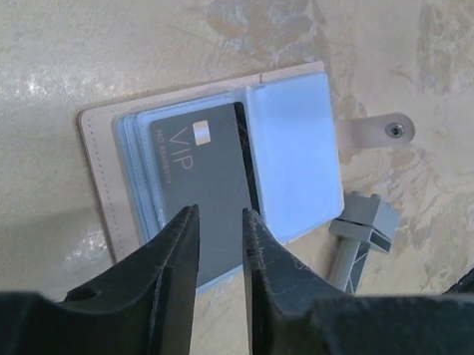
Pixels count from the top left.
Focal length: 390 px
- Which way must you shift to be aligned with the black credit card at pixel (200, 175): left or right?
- Left
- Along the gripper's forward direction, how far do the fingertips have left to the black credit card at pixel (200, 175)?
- 3.7 cm
